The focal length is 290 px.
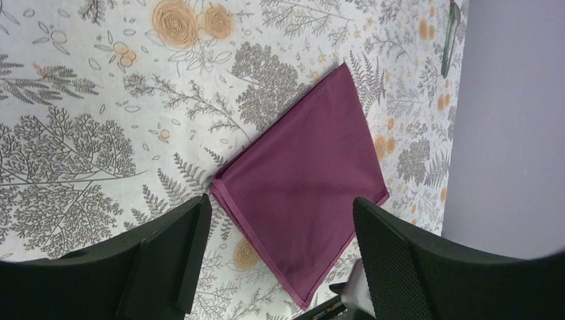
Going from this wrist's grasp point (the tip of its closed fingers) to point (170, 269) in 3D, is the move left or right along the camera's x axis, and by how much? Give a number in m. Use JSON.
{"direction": "left", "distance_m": 0.037}

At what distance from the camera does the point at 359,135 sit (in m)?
0.44

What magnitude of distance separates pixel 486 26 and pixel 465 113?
0.724 feet

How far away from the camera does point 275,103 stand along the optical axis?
32.3cm

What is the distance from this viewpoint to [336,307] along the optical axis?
46.1 cm

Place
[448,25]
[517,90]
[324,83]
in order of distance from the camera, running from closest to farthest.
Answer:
[324,83], [448,25], [517,90]

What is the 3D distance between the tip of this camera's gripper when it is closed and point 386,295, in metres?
0.07

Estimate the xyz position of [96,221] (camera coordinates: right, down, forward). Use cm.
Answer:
(-14.3, 4.5, 21.7)

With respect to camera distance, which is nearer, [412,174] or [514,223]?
[412,174]

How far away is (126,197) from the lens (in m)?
0.23

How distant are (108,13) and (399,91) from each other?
1.499 ft

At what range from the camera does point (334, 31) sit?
0.38 metres

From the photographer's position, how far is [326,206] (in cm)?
40.5

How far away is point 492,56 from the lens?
0.71 m

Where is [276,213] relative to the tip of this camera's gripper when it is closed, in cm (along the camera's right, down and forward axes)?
(-0.6, 4.1, 19.1)

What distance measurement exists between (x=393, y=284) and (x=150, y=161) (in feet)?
0.69

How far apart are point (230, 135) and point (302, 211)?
146 millimetres

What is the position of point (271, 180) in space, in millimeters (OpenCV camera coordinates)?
(-14, 20, 328)

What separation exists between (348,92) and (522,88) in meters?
0.55

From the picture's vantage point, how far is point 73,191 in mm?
205

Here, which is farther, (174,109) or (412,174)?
(412,174)

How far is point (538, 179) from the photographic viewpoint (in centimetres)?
66.6

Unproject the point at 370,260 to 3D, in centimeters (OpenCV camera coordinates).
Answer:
(3.6, 4.0, 11.8)

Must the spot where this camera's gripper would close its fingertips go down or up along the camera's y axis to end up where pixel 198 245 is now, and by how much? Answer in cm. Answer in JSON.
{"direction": "down", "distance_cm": 1.8}

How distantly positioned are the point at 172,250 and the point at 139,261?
2.3 centimetres

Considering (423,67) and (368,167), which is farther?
(423,67)

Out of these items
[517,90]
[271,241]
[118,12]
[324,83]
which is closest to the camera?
[118,12]
